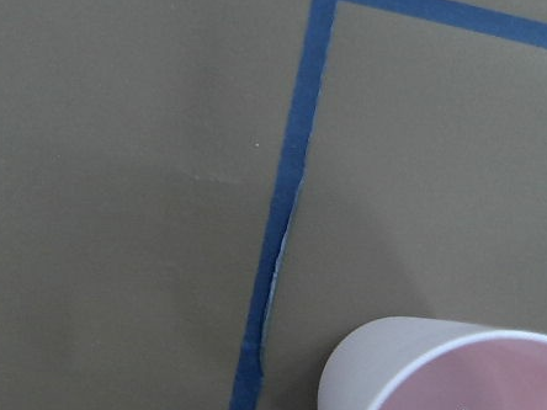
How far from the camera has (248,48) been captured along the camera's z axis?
210mm

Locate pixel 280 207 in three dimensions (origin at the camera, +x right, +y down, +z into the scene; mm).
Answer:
(2, 1, 210)

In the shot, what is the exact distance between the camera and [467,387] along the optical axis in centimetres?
20.8

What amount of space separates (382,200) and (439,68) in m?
0.056

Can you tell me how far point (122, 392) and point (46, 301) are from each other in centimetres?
4.1

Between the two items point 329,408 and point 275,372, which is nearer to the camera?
point 329,408

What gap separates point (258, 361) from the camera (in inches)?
8.17

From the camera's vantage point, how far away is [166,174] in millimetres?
207

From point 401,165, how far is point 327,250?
0.139 feet

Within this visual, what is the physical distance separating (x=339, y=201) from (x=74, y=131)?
0.324 feet

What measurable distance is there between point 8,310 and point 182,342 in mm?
61

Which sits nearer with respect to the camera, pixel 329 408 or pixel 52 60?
pixel 329 408

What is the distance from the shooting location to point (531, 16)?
0.221 m

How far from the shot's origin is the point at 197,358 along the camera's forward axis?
0.206 m

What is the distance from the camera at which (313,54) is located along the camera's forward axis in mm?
213

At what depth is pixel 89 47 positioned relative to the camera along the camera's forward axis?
205 millimetres

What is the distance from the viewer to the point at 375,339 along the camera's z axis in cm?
18.5

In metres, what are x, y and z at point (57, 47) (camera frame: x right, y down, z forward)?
(-0.078, -0.057, 0.204)

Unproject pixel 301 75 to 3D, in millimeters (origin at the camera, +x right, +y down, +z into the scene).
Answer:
(10, -48, 212)

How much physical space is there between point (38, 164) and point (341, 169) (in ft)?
0.357

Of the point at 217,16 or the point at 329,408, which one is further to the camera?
the point at 217,16
